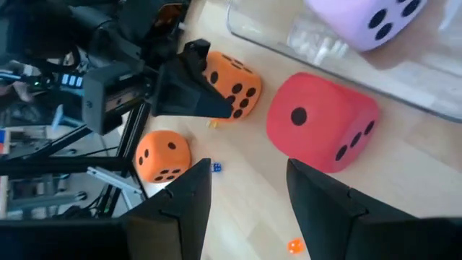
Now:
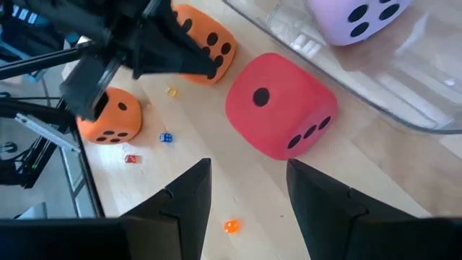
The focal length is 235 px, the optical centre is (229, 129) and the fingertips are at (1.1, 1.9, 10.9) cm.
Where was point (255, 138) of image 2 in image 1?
[301, 156]
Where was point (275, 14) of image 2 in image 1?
[294, 33]
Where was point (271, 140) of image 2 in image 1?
[317, 155]
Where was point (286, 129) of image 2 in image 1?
[330, 142]
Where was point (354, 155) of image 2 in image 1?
[411, 154]
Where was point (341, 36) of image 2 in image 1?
[365, 42]
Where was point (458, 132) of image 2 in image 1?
out of view
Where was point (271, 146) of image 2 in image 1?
[318, 161]
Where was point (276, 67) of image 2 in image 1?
[307, 85]
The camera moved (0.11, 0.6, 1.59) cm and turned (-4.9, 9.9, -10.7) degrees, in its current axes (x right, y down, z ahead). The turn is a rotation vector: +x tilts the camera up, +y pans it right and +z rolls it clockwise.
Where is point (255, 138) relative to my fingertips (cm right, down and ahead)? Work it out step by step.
In image 1: (301, 156)
Lens distortion: small
With the camera's turn undone = (301, 156) rotated by (4.9, -9.9, 10.7) degrees = (254, 144)
Disparity in y = 144 - 138 = 6 px, too small to triangulate
Estimated depth ≈ 20.7 cm
Right of the camera = (x - centre x) * depth / focal length = (255 - 229) * 20.7 / 235 = 2.3 cm
Down from the camera = (y - centre y) * depth / focal length = (138 - 129) * 20.7 / 235 = 0.8 cm
Offset = (right, down, depth) - fingertips = (2.3, 0.8, 20.7) - (1.1, 1.9, 10.9) = (1.2, -1.1, 9.8) cm
Between the fingers? no
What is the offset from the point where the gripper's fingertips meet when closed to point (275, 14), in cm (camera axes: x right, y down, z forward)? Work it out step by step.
In image 1: (294, 33)
Lens distortion: small
With the camera's turn undone = (294, 33) rotated by (4.9, -9.9, 10.7) degrees = (272, 23)
Disparity in y = 23 - 14 = 9 px, too small to triangulate
Estimated depth ≈ 30.4 cm
Right of the camera = (x - centre x) * depth / focal length = (275 - 229) * 30.4 / 235 = 6.0 cm
Down from the camera = (y - centre y) * depth / focal length = (14 - 129) * 30.4 / 235 = -14.9 cm
Offset = (right, down, depth) - fingertips = (6.0, -14.9, 30.4) - (1.1, 1.9, 10.9) = (4.9, -16.8, 19.5) cm
Between the fingers? no
